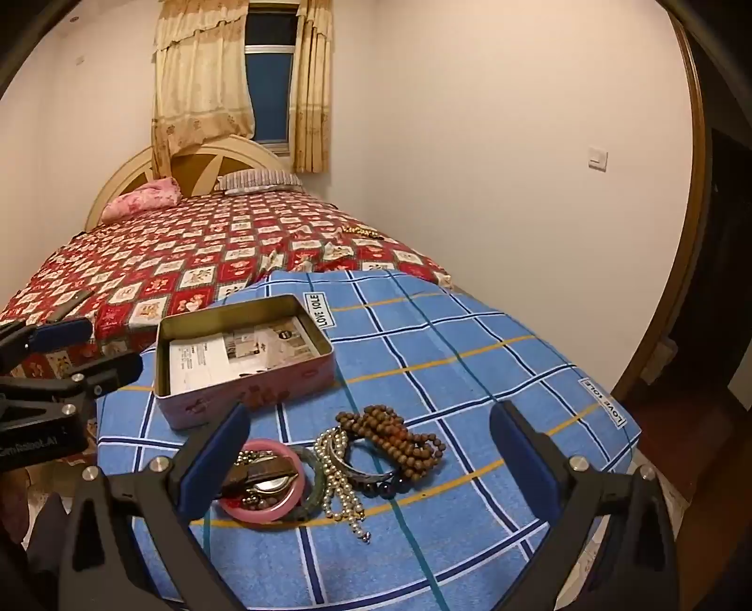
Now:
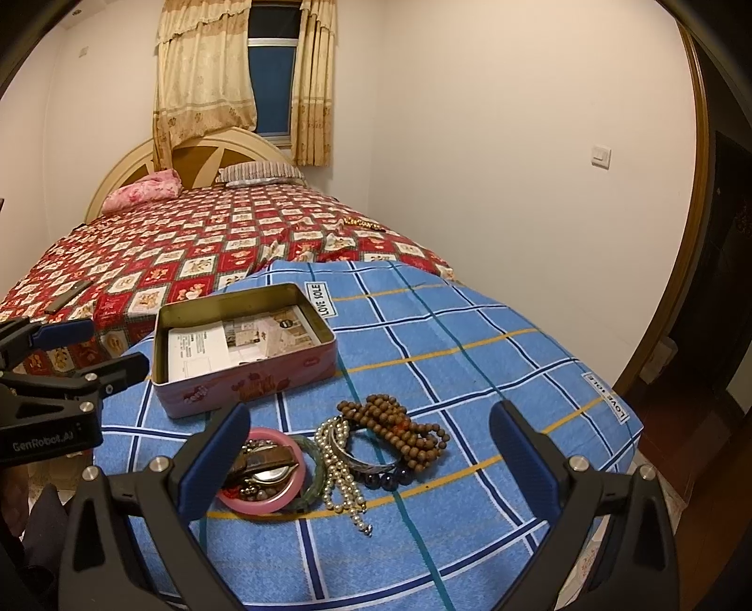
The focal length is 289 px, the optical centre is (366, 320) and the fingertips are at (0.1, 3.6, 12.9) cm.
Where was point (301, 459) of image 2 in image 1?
[300, 470]
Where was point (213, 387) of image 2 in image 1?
[214, 400]
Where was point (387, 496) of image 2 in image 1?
[384, 504]
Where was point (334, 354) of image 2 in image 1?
[333, 365]
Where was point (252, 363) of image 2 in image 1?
[253, 375]
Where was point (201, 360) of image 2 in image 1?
[202, 372]
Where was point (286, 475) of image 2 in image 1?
[287, 485]
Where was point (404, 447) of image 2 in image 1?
[401, 457]
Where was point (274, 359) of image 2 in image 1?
[274, 371]
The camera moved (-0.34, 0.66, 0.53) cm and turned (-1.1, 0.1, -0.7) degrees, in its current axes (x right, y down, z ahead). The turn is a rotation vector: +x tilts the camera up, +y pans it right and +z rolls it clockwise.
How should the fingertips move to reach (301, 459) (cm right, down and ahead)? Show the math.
Match in image 1: (300, 470)
Lens distortion: too large to triangulate
Estimated depth ≈ 19.5 cm
Right of the camera ≈ -4.9 cm
Down from the camera ≈ 10.4 cm
From the fingertips = (right, down, depth) − fingertips = (-4.9, 10.4, 19.5) − (0.1, 3.6, 12.9) = (-5.0, 6.8, 6.6) cm
Between the fingers? no
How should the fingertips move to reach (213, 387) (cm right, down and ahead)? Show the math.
Match in image 1: (214, 400)
Lens distortion: too large to triangulate
Estimated depth ≈ 23.8 cm
Right of the camera ≈ -14.4 cm
Down from the camera ≈ 6.3 cm
From the fingertips = (right, down, depth) − fingertips = (-14.4, 6.3, 23.8) − (0.1, 3.6, 12.9) = (-14.5, 2.7, 10.9) cm
Between the fingers? no
